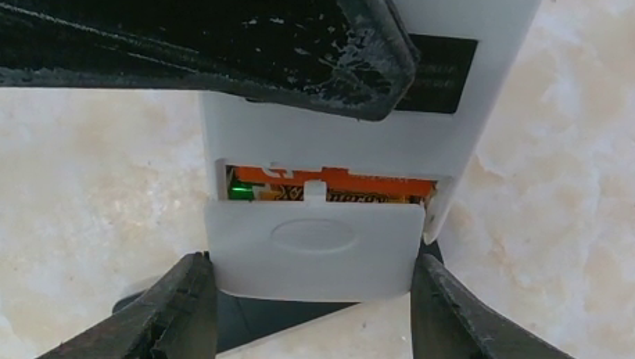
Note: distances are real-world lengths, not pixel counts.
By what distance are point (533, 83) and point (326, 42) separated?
0.763 feet

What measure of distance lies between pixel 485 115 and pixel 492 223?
0.638ft

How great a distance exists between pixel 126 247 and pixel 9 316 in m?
0.064

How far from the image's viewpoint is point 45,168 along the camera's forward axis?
0.280 meters

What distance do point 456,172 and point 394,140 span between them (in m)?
0.016

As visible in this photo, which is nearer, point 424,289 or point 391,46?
point 391,46

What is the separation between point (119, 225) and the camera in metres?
0.281

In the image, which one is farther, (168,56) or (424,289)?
(424,289)

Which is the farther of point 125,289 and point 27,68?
point 125,289

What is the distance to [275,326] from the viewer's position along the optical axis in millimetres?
274

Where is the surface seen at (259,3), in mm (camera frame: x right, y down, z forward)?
(-7, -22, 75)

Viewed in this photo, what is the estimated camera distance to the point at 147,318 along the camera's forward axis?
100 mm

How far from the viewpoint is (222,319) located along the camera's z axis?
27.3 cm

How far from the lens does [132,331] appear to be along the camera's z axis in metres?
0.094

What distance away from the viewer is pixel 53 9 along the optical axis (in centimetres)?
7.4

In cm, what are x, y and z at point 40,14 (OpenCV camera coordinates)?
(-3.4, -2.0, 7.4)

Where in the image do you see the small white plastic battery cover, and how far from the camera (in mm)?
[318, 251], 134 mm

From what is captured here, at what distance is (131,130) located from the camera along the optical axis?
281 millimetres
